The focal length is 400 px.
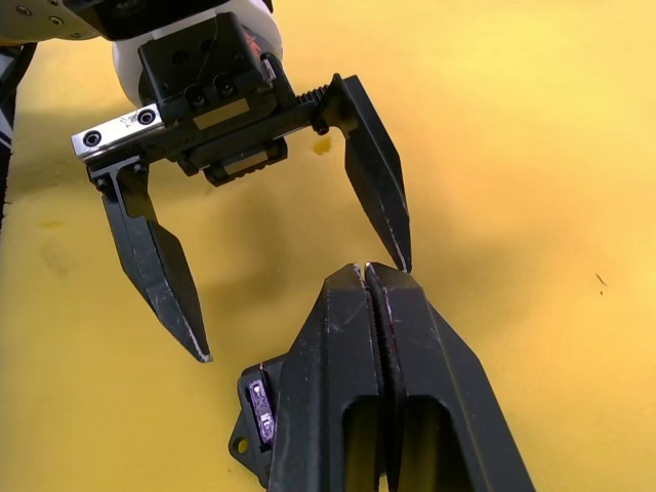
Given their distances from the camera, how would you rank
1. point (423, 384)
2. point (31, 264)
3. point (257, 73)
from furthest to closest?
1. point (31, 264)
2. point (257, 73)
3. point (423, 384)

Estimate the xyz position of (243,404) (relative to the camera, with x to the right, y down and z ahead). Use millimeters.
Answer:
(-29, 56, 138)

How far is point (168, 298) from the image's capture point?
0.412 feet

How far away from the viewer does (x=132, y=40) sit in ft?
0.43

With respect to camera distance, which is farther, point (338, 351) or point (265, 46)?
point (265, 46)

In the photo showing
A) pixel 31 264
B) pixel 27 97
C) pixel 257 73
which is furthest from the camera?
pixel 27 97

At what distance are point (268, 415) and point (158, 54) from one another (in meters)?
0.12

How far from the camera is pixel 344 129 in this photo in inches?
6.13

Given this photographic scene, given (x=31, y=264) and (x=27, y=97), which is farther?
(x=27, y=97)

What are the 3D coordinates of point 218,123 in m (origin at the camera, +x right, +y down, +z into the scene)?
(-0.037, -0.039, 0.134)

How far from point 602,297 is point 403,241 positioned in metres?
0.09

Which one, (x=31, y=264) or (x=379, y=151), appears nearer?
(x=379, y=151)

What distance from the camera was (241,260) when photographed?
0.604ft

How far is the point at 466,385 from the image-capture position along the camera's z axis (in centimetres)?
6.2

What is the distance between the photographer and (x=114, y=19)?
11.6 cm

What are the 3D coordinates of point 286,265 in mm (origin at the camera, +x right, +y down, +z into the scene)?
(-19, 11, 181)

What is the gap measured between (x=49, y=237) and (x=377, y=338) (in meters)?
0.22

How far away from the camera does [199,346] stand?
0.13 metres

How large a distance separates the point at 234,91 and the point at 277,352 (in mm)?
99

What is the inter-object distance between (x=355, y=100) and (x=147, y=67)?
0.07 meters

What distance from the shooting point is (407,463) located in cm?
6.3

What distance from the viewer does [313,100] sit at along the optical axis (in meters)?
0.15
